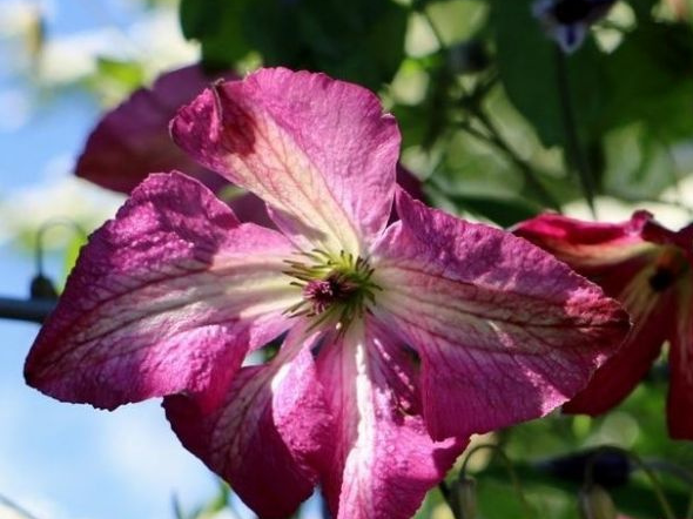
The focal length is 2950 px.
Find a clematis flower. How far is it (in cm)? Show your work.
Location: (317, 312)
Opposite edges: (82, 251), (580, 388)
Size in pixels = sqrt((580 - 82)^2 + (388 - 251)^2) = 517 px
Real size: about 7.2 cm
Distance = focal length * real size / size in pixels = 2950 * 7.2 / 517 = 41.1 cm
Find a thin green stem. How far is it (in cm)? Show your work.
Location: (573, 130)
Opposite edges: (554, 47), (593, 217)
Size in pixels = sqrt((593 - 554)^2 + (217 - 47)^2) = 174 px
Real size: about 3.1 cm
Distance = focal length * real size / size in pixels = 2950 * 3.1 / 174 = 52.6 cm
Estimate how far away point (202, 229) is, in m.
0.42
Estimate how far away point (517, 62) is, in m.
0.53
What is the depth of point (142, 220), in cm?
41.3
